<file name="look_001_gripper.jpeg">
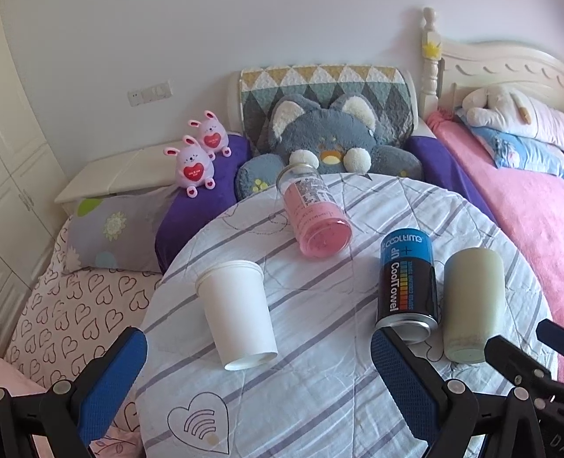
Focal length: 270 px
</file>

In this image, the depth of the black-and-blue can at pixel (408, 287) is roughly 23.2 cm.
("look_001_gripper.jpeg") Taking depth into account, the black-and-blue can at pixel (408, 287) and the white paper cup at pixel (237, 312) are 16.2 cm apart.
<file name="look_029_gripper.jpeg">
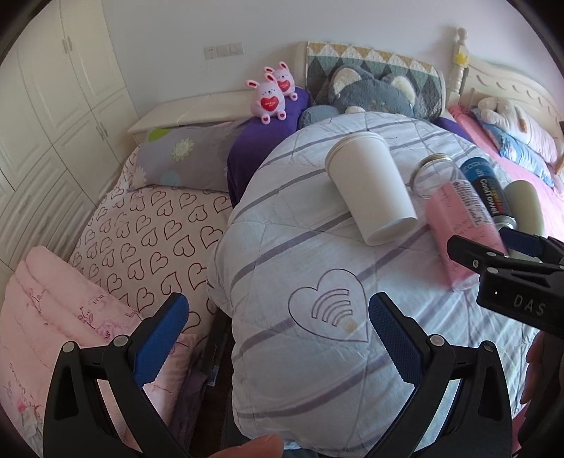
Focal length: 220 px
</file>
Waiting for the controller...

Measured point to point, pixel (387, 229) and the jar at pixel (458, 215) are 7.4 cm apart.
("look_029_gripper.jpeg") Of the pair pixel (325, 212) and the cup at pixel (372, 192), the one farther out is pixel (325, 212).
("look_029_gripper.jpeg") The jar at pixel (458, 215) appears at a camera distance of 14.3 cm.
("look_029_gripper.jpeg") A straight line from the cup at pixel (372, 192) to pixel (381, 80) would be 86.3 cm long.
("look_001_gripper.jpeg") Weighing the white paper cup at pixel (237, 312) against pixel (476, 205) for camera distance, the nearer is the white paper cup at pixel (237, 312).
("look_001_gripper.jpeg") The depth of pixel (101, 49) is 93.2 cm.
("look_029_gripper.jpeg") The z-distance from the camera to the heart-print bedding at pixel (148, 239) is 77.3 cm.
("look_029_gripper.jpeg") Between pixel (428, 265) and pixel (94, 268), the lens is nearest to pixel (428, 265).
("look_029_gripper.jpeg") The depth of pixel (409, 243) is 19.1 cm.
